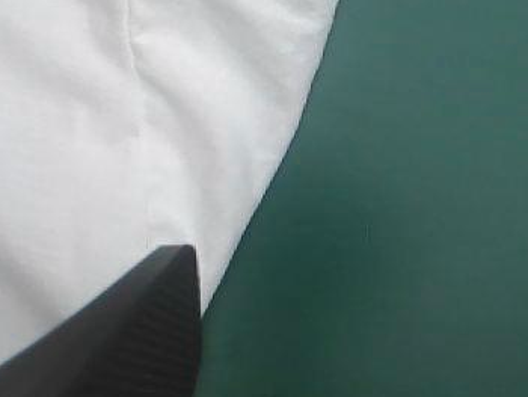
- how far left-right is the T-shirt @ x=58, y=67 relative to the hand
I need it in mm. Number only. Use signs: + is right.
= -117
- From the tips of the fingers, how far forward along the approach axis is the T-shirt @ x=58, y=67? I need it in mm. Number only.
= 161
